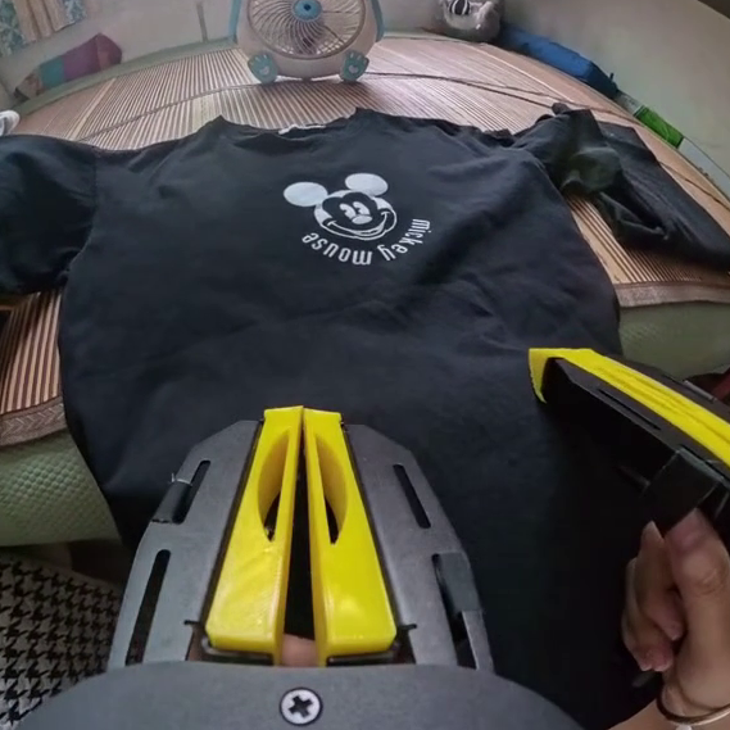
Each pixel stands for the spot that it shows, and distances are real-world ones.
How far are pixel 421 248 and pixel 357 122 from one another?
13.39 inches

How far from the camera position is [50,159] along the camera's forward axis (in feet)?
1.00

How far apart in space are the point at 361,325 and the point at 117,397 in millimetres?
225

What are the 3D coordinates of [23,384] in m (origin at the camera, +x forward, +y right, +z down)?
(0.272, -0.358, 0.003)

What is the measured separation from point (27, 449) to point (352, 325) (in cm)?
34.9

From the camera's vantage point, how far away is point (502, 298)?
37.1cm

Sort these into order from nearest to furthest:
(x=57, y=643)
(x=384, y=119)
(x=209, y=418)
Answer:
1. (x=209, y=418)
2. (x=57, y=643)
3. (x=384, y=119)

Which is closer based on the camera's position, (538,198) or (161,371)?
(161,371)

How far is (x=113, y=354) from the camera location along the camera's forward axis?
0.915 feet

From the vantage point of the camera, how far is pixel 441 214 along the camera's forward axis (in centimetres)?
43.1

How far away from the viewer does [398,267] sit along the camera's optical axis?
379 millimetres

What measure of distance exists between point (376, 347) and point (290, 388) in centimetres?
8.5

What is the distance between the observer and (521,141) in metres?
0.54

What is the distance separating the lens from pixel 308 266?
0.37 m

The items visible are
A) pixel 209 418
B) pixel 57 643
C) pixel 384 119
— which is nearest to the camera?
pixel 209 418

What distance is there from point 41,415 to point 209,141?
470 millimetres

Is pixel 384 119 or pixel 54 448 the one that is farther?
pixel 384 119

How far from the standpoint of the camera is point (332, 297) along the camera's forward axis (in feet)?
1.15

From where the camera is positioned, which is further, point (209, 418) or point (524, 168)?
point (524, 168)

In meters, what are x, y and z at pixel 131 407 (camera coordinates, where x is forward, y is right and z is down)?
(0.253, -0.190, 0.029)

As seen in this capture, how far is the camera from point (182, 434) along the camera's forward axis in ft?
0.79

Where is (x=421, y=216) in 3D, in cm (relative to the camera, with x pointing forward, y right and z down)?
(43.0, 7.2, -18.2)

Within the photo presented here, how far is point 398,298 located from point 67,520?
1.342 feet
